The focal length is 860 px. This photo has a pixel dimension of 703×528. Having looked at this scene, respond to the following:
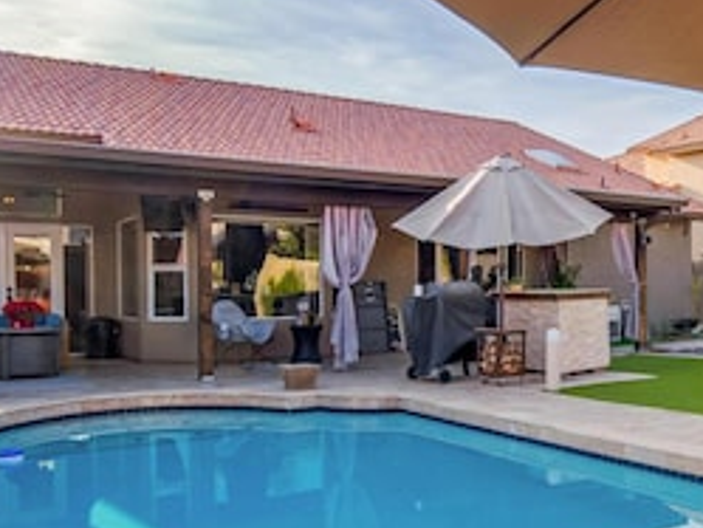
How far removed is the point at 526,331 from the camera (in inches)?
431

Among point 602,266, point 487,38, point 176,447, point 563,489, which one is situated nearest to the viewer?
point 487,38

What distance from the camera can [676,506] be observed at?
223 inches

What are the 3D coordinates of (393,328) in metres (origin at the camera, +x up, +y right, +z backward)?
(-1.13, 0.78, -14.72)

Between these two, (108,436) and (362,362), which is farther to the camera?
(362,362)

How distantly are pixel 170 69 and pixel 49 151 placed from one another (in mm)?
8233

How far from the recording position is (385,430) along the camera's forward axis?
9.05 m

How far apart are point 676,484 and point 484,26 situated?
406 centimetres

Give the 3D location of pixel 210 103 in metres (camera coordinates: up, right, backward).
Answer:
(2.92, -2.45, -16.61)

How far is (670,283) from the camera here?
58.4ft

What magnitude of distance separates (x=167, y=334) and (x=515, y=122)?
10.3 meters

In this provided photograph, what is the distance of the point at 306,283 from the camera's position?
1390 cm

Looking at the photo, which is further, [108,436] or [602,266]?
[602,266]

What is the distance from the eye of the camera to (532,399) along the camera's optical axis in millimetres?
9070

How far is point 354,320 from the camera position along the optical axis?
40.6 feet

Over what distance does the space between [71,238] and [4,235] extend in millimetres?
1071

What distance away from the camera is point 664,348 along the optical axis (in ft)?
46.7

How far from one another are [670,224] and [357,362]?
8.48m

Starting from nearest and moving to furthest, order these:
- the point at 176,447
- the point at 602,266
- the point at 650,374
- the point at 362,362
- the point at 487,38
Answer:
the point at 487,38 → the point at 176,447 → the point at 650,374 → the point at 362,362 → the point at 602,266

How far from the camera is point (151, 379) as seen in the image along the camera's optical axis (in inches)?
454

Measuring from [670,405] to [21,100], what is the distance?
442 inches

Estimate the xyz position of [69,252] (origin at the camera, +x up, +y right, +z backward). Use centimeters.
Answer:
(15, -454, -1538)

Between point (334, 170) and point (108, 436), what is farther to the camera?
point (334, 170)
